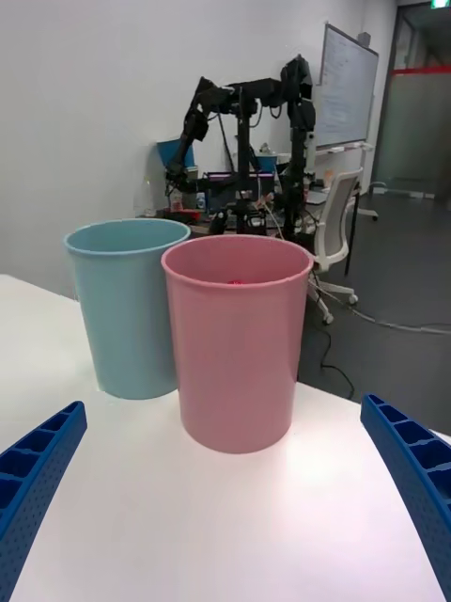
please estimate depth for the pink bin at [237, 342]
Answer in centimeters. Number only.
36.3
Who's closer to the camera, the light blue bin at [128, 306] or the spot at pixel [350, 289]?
light blue bin at [128, 306]
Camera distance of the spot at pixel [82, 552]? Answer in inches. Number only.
13.3
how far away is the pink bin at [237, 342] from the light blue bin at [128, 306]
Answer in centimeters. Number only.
16.5
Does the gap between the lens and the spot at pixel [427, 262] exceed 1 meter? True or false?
true
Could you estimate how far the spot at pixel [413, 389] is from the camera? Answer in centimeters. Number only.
178.0
